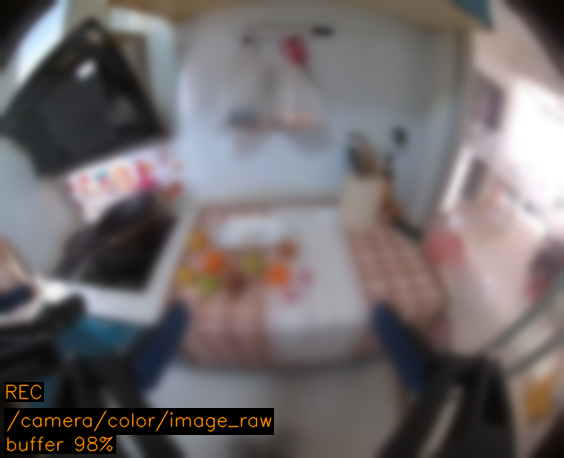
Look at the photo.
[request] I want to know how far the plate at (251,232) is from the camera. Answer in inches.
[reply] 31.3
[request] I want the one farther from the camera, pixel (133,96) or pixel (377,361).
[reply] pixel (377,361)
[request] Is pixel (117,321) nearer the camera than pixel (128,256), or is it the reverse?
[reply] pixel (117,321)
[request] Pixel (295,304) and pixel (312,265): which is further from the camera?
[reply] pixel (312,265)
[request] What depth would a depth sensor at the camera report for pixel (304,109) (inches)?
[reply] 23.9
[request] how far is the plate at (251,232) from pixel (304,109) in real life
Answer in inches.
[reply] 18.5
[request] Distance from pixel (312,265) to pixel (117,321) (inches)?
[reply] 28.1
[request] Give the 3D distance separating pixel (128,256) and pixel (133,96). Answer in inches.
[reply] 23.2
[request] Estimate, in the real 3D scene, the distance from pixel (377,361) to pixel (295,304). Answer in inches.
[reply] 36.4
